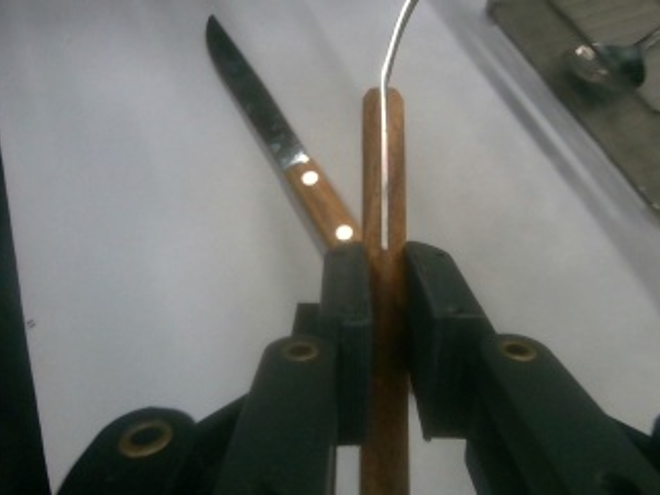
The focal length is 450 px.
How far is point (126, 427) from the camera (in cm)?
5.6
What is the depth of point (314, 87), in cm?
21.0
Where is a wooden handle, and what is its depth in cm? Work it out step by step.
Location: (337, 225)
Edge pixels: (309, 213), (337, 195)
Size in the image = √((337 − 309)² + (213 − 195)²) = 33 px
Real size ≈ 1.3 cm
Depth = focal length × real size / size in the image = 450 × 1.3 / 33 = 17.7 cm
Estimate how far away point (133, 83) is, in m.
0.203
